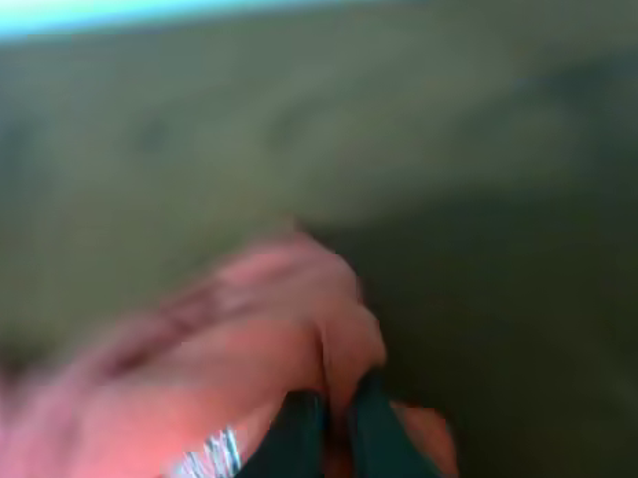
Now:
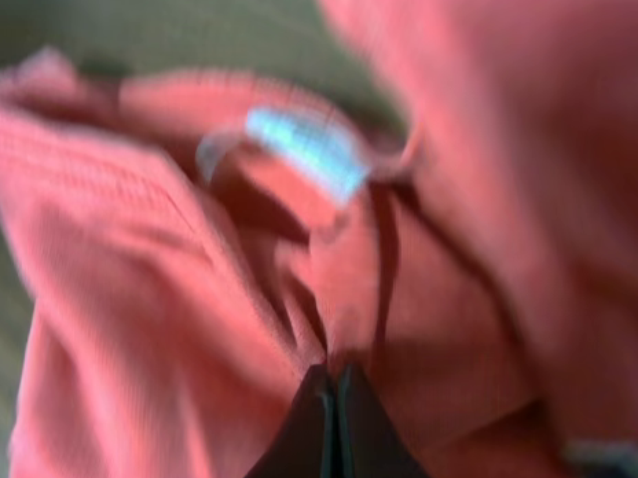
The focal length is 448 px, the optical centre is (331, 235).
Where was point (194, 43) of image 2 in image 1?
[57, 225]
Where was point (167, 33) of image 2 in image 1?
[41, 225]
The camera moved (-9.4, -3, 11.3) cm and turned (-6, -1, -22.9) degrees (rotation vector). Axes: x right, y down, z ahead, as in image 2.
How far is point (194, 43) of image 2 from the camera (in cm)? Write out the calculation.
Same point in image 1: (57, 225)
Lens distortion: small
Without the rotation = (57, 225) rotated by (6, 1, 22.9) degrees = (97, 73)
Parallax in x = 97 - 194 = -97 px
Pixels from centre = 97 - 331 = -234 px
Depth = (focal length × move right - pixels from centre × move ahead) / parallax = (448 × (-9.4) - (-234) × 11.3) / (-97) = (-4211.2 - (-2644.2)) / (-97) = -1567 / (-97) = 16.2 cm
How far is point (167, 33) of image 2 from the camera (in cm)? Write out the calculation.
Same point in image 1: (41, 225)
Lens distortion: small
Without the rotation = (41, 225) rotated by (6, 1, 22.9) degrees = (82, 67)
Parallax in x = 82 - 167 = -85 px
Pixels from centre = 82 - 331 = -249 px
Depth = (focal length × move right - pixels from centre × move ahead) / parallax = (448 × (-9.4) - (-249) × 11.3) / (-85) = (-4211.2 - (-2813.7)) / (-85) = -1397.5 / (-85) = 16.4 cm
